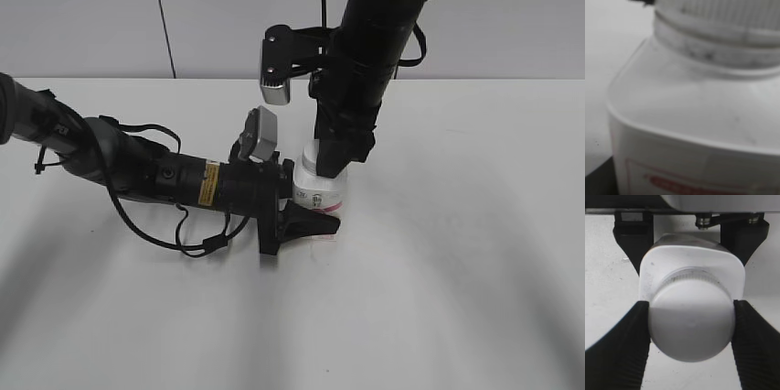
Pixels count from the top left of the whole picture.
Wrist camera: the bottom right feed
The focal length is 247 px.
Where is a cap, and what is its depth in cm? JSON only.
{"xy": [691, 325], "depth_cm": 10.6}
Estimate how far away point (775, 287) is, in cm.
22.9
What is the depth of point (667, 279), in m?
0.112
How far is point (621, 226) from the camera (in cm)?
15.3
